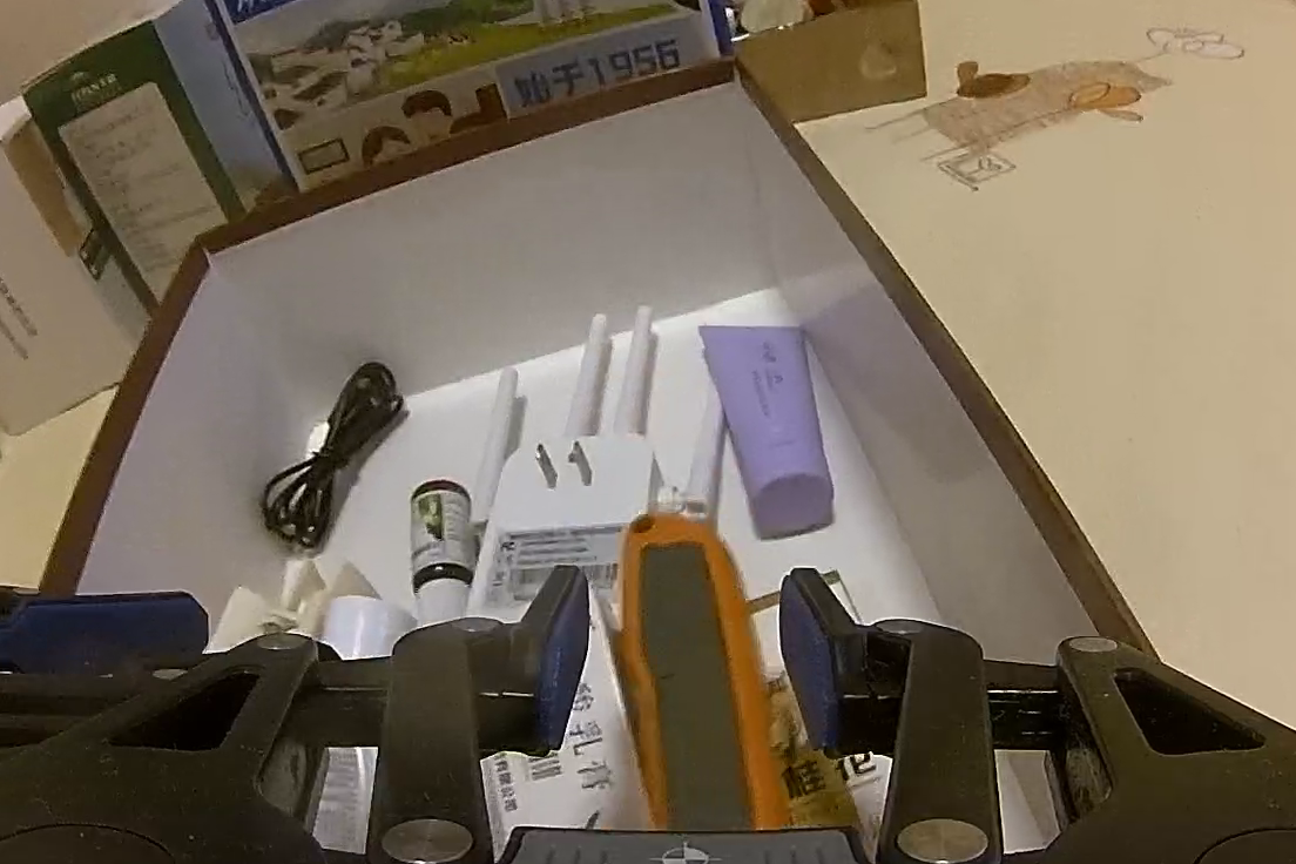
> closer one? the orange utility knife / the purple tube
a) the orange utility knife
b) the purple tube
a
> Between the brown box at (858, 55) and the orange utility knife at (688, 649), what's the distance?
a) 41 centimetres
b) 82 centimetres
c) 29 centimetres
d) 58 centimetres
a
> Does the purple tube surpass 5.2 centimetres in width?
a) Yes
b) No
b
